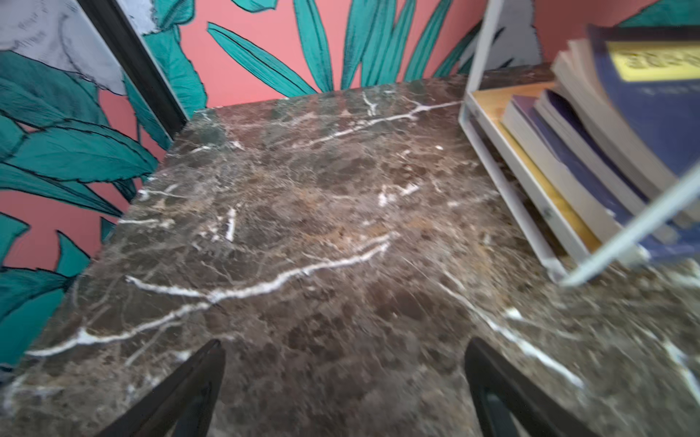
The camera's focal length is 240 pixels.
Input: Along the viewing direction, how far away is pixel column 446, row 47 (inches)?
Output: 14.7
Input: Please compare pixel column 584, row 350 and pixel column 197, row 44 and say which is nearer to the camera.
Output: pixel column 584, row 350
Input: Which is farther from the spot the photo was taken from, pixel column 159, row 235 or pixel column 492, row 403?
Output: pixel column 159, row 235
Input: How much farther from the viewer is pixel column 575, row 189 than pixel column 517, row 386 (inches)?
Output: 3.6
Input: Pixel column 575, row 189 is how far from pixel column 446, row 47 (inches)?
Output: 12.1
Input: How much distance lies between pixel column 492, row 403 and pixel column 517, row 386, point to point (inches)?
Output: 0.8
